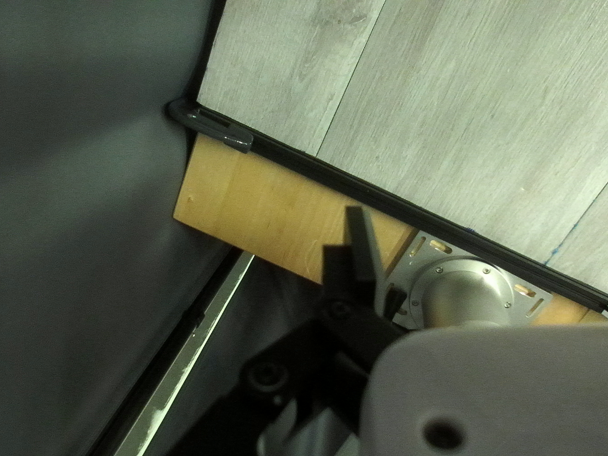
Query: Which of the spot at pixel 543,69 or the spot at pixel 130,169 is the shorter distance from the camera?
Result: The spot at pixel 130,169.
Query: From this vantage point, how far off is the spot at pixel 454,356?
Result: 3.0 inches.
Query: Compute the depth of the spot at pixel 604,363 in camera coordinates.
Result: 2.9 inches.
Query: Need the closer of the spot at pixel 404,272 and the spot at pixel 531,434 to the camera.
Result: The spot at pixel 531,434.
